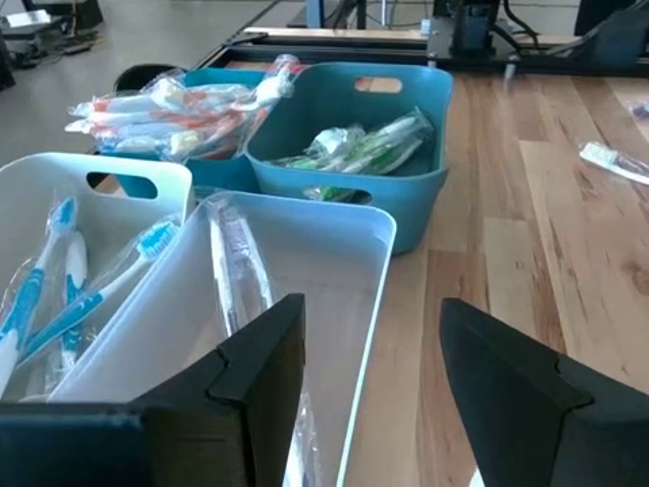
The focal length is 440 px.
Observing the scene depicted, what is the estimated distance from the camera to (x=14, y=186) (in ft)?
0.970

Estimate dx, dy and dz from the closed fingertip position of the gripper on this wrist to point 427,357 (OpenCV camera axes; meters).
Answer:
(0.050, 0.049, 0.152)

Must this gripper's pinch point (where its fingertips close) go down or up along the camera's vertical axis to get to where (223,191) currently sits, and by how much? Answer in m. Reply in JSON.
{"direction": "up", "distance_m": 0.054}

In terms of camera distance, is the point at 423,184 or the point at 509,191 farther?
the point at 509,191

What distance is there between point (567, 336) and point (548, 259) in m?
0.072

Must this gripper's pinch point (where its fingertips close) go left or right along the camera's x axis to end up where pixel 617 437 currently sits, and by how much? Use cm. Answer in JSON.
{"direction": "right", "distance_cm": 2.0}

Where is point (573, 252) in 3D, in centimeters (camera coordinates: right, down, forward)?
(18.9, 0.7, 32.5)

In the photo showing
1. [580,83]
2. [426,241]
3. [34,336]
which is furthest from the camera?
[580,83]

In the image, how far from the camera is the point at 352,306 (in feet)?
0.966

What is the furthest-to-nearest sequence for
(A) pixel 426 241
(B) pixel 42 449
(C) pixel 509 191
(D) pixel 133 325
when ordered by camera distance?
(C) pixel 509 191 > (A) pixel 426 241 > (D) pixel 133 325 > (B) pixel 42 449

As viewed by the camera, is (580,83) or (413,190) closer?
(413,190)

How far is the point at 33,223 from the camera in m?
0.309

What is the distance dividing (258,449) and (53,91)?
3539 mm

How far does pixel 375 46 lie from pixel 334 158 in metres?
0.411

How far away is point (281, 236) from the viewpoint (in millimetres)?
300

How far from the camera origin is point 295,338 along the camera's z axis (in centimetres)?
8.7

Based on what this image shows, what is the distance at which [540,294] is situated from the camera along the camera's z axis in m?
0.295

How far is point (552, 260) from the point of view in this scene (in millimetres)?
320

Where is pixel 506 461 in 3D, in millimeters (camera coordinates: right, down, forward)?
(31, 37, 73)

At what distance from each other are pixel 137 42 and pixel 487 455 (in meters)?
4.237

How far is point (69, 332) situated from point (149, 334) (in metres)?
0.064

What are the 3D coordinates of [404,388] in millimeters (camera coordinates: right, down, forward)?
(46, 82, 246)

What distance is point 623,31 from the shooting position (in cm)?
36.1

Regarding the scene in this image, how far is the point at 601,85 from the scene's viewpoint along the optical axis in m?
0.561

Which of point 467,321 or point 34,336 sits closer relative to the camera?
point 467,321

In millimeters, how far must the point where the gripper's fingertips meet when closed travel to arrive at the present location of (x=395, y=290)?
200

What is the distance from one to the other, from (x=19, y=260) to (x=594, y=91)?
0.643m
